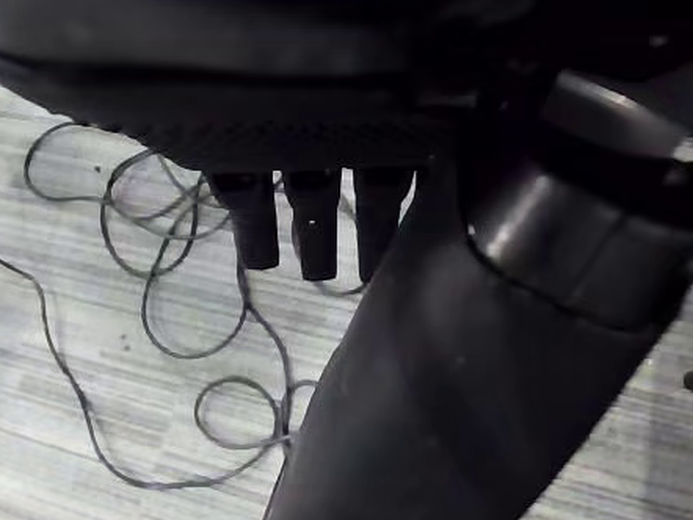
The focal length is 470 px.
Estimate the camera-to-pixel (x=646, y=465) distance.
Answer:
0.514 m.
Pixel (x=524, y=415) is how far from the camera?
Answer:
0.060 m.
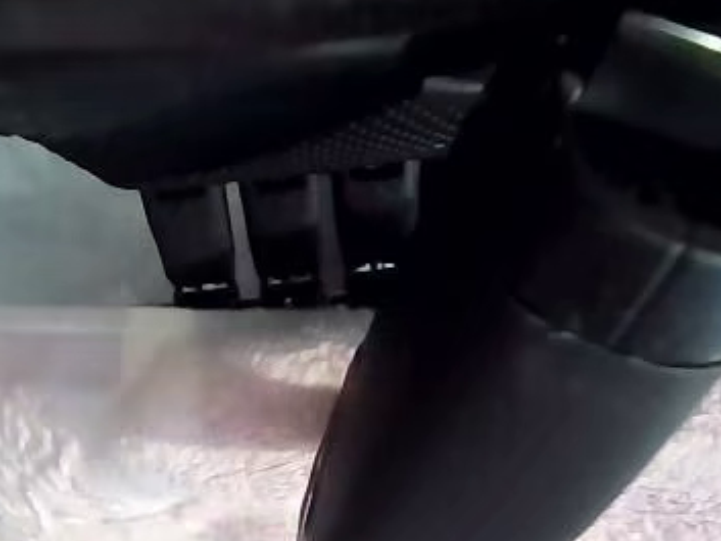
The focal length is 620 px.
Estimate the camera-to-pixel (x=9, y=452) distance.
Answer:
0.158 m.
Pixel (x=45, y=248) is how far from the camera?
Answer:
0.238 m.
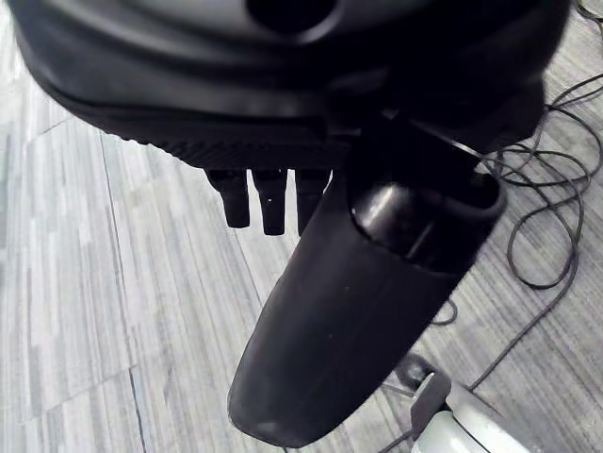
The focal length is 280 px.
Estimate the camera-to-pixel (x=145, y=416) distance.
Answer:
0.605 m.
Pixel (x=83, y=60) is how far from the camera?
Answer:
0.042 m.
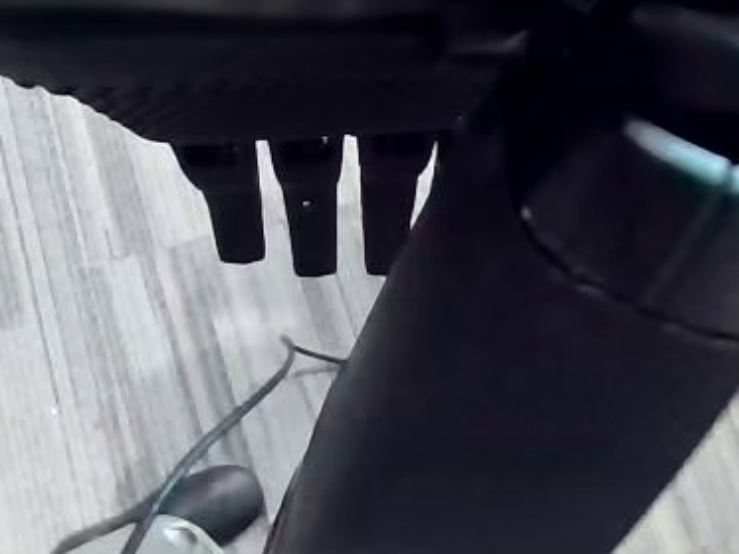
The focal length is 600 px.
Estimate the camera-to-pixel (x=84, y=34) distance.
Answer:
0.051 m.
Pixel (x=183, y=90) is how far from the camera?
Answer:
0.062 m.
